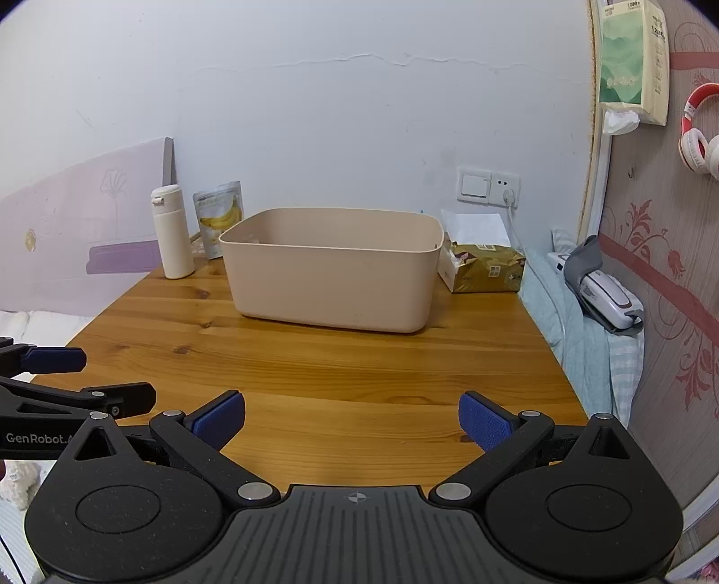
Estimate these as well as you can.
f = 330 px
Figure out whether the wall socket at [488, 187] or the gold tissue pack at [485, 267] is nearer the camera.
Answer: gold tissue pack
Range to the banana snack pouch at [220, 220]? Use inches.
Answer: 25.7
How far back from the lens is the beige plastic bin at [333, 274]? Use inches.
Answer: 15.1
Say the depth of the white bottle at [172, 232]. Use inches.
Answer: 21.1
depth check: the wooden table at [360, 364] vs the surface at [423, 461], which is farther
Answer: wooden table at [360, 364]
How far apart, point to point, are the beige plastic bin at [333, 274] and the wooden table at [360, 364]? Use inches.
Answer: 4.2
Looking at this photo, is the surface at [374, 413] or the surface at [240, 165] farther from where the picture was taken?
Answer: surface at [240, 165]
